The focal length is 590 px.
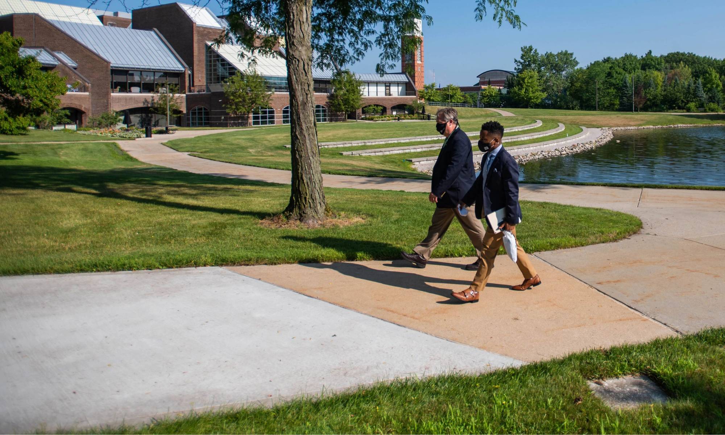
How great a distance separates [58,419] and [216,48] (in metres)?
10.00

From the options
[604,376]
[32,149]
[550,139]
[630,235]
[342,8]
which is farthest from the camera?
[550,139]

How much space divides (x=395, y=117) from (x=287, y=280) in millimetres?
61019

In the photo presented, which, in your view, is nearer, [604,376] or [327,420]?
[327,420]

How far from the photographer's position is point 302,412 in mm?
3338

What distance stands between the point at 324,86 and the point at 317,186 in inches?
2386

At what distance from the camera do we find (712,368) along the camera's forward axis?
3.89 meters

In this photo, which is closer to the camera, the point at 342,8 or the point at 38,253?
the point at 38,253

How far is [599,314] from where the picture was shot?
5168mm

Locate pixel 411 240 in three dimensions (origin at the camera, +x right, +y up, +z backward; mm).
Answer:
(660, -312, -7891)

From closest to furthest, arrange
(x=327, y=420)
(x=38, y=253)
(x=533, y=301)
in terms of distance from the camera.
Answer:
(x=327, y=420) → (x=533, y=301) → (x=38, y=253)

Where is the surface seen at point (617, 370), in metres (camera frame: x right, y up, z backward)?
(1.70, -1.01, -3.93)

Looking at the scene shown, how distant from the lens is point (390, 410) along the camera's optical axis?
3.38 m

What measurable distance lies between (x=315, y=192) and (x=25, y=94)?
45.0 feet

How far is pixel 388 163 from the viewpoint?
26641 millimetres

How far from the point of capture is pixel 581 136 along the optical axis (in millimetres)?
46000

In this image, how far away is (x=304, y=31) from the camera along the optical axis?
28.8 feet

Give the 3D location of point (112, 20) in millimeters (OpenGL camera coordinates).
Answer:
(-30987, 24471, -73312)

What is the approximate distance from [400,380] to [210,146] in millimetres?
27343

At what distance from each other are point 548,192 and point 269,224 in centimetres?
757

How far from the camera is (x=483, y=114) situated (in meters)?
68.3

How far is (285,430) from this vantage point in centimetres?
314

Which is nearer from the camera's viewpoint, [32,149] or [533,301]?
[533,301]
